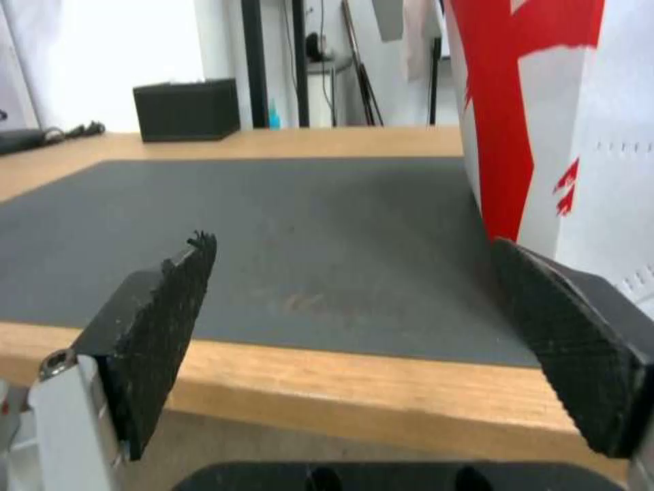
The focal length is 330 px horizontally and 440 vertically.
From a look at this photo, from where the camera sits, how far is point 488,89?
0.737ft

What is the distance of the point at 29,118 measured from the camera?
37.46 inches

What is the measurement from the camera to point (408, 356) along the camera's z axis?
0.218 m

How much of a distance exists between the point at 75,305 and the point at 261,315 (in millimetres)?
161

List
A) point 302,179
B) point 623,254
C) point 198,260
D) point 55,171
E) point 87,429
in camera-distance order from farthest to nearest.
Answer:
point 55,171 → point 302,179 → point 623,254 → point 198,260 → point 87,429

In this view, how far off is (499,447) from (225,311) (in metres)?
0.200

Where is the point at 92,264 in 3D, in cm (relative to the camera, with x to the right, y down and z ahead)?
(-23.5, 1.9, 33.2)

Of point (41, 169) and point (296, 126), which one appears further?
point (296, 126)

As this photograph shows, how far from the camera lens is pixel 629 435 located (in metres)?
0.073

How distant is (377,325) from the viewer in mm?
241

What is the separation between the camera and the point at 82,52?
896mm

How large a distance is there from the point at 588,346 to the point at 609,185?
13.5 centimetres

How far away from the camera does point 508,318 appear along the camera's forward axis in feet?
0.783

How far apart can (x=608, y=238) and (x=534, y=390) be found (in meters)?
0.076

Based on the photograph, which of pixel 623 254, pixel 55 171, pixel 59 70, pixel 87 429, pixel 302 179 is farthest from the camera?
pixel 59 70

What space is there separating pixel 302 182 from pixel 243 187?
3.37 inches

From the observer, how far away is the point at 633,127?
0.165 meters

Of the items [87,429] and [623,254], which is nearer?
[87,429]

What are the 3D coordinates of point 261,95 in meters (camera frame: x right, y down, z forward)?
(-0.190, -0.318, 0.981)

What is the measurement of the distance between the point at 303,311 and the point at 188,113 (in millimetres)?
632

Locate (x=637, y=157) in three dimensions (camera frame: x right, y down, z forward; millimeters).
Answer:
(158, -31, 167)

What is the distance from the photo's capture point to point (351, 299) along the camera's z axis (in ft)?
0.876

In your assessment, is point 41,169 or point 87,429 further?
point 41,169
